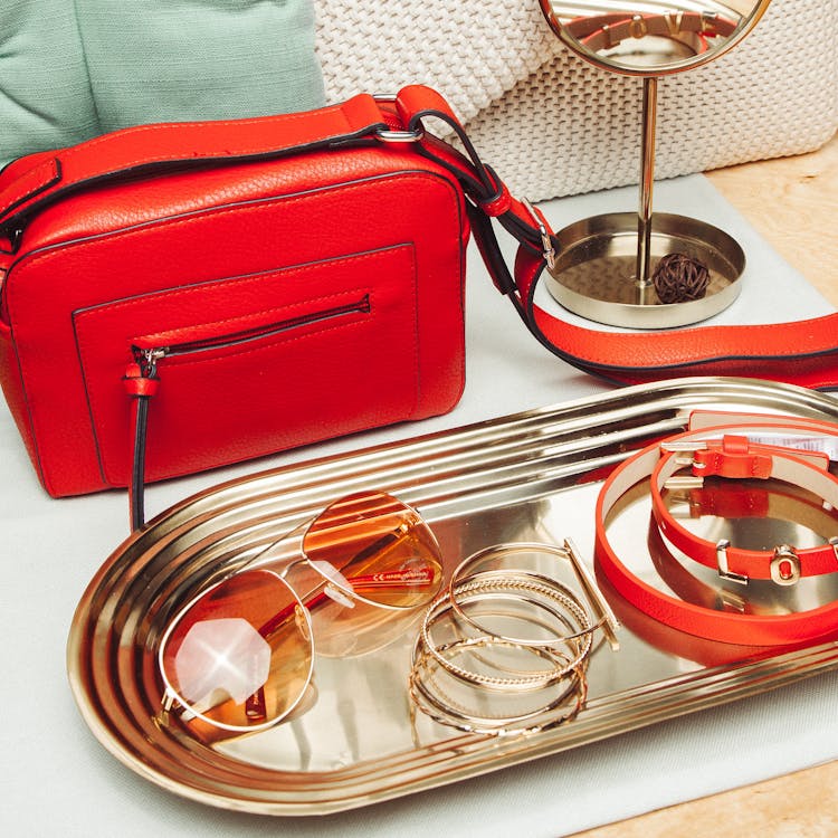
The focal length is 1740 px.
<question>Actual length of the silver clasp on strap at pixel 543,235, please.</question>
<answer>approx. 3.6 cm</answer>
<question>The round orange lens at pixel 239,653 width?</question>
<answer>approx. 5.9 cm</answer>
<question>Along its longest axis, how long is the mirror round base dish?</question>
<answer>approx. 10.7 cm</answer>
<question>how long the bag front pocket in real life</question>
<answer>approx. 15.2 cm</answer>
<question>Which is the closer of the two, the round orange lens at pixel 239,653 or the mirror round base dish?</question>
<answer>the round orange lens</answer>
